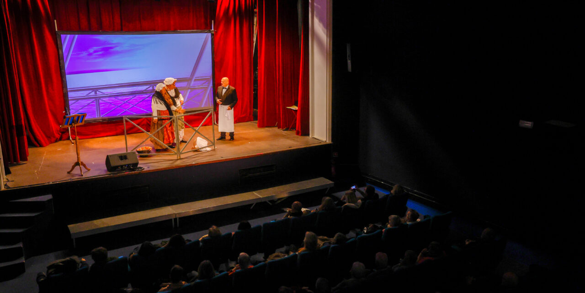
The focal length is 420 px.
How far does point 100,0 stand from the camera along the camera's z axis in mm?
8352

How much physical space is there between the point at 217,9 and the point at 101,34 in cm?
256

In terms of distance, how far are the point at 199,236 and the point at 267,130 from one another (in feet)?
12.9

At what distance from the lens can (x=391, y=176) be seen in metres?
7.90

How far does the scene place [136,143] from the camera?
27.5 ft

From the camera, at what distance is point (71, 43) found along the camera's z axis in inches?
323

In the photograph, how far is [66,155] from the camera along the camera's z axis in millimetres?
7520

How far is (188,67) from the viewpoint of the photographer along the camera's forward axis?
954cm

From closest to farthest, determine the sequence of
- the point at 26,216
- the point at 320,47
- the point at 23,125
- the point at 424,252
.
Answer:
1. the point at 424,252
2. the point at 26,216
3. the point at 23,125
4. the point at 320,47

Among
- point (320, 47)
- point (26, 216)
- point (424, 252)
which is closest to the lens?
point (424, 252)

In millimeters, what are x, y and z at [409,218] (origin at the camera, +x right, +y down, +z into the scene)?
(1443, 884, 5234)

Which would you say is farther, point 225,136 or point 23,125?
point 225,136

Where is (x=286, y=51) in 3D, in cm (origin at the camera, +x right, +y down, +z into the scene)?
(-14, -218, 978)

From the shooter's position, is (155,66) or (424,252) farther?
(155,66)

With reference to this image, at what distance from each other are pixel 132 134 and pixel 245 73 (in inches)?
117

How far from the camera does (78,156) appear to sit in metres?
6.40

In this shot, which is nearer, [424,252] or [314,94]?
[424,252]

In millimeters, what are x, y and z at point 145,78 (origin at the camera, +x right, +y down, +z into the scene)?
(-3156, -1453, 9070)

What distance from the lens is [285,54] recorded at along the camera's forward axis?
9789mm

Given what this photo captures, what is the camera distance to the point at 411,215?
5.21m

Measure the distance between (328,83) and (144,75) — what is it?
395 cm

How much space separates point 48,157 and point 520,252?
24.9ft

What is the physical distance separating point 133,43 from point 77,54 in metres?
1.08
